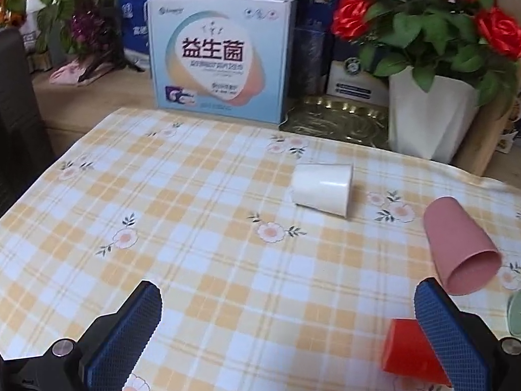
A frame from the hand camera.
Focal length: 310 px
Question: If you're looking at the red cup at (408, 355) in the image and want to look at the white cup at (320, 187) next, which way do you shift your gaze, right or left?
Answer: Left.

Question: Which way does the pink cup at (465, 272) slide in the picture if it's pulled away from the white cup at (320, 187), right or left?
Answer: Right.

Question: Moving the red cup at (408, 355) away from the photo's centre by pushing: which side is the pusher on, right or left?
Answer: Left.

